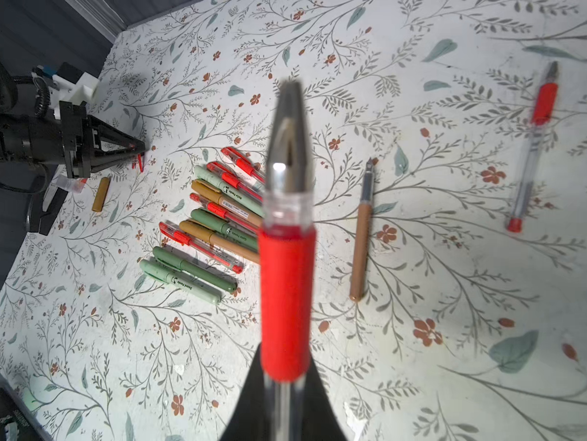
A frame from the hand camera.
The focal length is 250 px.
Query: Which one is more in the foreground, the spot at column 36, row 183 or the spot at column 482, row 384?
Result: The spot at column 482, row 384.
Query: Which one is more in the foreground, the spot at column 426, row 269 or the spot at column 61, row 243?
Result: The spot at column 426, row 269.
Query: Which one is more in the foreground, the spot at column 25, row 15 or the spot at column 390, row 183?
Result: The spot at column 390, row 183.
Query: What depth does the camera see the spot at column 124, row 140 at? A rough figure will do.
Result: 38 centimetres.
